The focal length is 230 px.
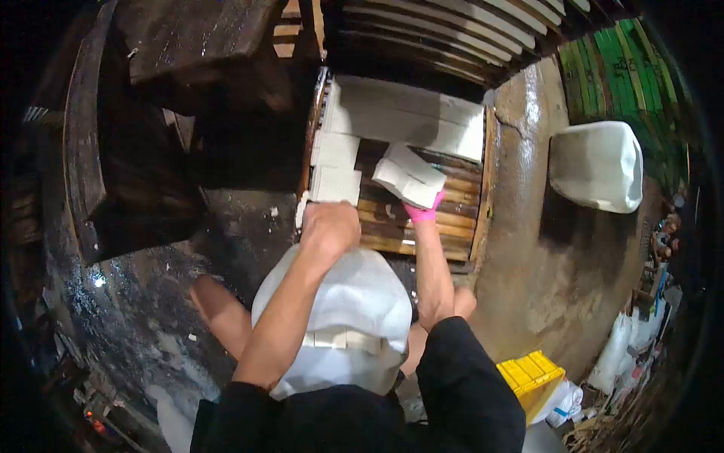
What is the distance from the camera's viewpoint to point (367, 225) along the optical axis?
0.697 m

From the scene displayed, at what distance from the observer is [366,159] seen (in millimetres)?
612

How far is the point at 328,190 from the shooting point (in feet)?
1.991

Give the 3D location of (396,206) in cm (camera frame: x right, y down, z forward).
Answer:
(10.0, -6.4, 64.8)

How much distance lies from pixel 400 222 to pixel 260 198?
16.94 inches

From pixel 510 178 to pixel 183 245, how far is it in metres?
1.201

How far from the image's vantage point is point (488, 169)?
63.9cm

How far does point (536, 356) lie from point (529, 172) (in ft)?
3.176

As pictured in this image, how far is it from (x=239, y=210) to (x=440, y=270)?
0.607 meters

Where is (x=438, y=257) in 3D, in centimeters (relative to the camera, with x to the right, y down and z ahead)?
(16.2, 6.0, 46.6)

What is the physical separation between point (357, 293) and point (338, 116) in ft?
1.540

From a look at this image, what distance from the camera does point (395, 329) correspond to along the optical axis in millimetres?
357

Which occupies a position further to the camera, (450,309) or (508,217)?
(508,217)

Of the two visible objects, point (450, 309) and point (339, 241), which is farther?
point (450, 309)

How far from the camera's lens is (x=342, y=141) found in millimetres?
590

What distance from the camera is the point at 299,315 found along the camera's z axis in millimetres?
266

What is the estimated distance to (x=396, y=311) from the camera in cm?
36.0

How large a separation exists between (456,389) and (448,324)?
0.109 m

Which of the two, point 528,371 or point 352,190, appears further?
point 528,371

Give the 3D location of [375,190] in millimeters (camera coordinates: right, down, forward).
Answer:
(41, -107, 632)

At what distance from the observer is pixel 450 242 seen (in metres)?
0.668

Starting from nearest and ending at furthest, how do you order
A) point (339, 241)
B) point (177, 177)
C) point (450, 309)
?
point (339, 241) → point (450, 309) → point (177, 177)

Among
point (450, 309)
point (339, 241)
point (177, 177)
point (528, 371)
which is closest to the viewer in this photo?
point (339, 241)
